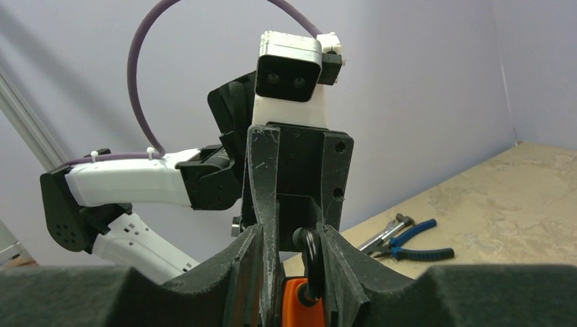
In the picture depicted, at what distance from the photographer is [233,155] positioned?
29.8 cm

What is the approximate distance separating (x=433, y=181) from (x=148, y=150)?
704 mm

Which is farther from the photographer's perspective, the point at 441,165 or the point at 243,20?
the point at 441,165

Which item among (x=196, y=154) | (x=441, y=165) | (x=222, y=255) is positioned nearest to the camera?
(x=222, y=255)

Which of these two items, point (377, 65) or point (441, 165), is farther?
point (441, 165)

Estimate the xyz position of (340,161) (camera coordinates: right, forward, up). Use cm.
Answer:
(3.3, 21.0, 0.3)

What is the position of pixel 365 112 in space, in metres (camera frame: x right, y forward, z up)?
(0.175, 0.716, 0.132)

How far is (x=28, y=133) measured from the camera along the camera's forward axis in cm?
60.0

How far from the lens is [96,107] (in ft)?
2.036

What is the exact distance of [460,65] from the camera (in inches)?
28.58

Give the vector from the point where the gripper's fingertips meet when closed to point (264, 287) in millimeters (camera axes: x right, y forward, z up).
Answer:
(-14, 20, -32)

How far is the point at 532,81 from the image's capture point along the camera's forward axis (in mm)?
687

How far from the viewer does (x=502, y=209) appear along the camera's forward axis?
584 millimetres

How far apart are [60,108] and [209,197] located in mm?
508

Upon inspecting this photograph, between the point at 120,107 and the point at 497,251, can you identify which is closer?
the point at 497,251

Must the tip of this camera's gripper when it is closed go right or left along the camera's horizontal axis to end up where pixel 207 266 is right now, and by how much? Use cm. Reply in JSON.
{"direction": "left", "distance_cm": 2.2}

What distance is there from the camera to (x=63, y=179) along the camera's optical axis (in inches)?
14.96

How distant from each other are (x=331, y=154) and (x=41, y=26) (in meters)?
0.683

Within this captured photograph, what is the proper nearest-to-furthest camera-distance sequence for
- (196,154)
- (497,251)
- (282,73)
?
1. (282,73)
2. (196,154)
3. (497,251)

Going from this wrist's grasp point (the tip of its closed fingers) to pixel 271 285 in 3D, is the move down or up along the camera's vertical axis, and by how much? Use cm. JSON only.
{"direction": "down", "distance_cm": 3.1}

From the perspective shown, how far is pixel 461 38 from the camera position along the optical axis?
710 millimetres

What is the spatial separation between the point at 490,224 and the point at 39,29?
0.948 meters

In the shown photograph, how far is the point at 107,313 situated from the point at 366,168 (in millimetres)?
748

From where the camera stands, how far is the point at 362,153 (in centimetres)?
73.9

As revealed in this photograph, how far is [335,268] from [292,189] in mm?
136

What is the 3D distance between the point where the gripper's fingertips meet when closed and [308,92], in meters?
0.112

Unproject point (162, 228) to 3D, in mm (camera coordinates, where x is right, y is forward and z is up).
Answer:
(-320, 721, -152)
